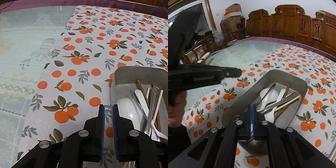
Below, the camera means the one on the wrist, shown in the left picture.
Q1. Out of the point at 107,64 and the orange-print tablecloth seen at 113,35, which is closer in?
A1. The point at 107,64

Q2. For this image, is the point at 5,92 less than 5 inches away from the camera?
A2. No

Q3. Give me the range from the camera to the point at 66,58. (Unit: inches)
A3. About 12.3 inches

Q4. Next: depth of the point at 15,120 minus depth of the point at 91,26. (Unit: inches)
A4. About -7.2 inches

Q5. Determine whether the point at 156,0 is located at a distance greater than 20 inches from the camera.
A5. Yes

